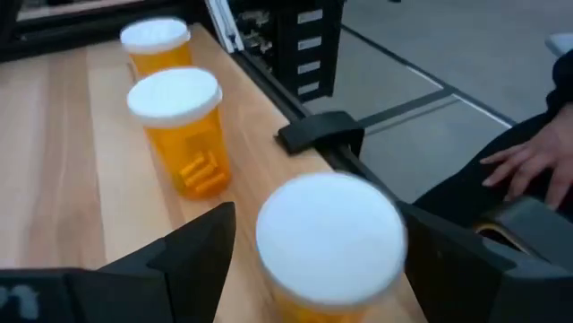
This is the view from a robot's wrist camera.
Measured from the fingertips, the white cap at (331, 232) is 1.1 inches away.
